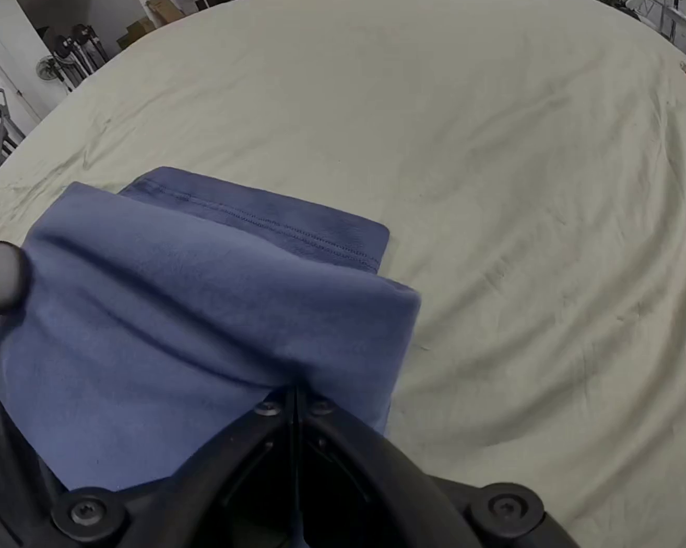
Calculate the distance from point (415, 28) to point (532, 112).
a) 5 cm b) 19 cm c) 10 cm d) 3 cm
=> b
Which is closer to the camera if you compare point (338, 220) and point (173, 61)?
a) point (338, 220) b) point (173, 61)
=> a
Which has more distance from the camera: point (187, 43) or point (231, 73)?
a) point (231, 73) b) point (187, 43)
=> b
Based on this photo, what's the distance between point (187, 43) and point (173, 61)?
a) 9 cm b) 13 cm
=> b
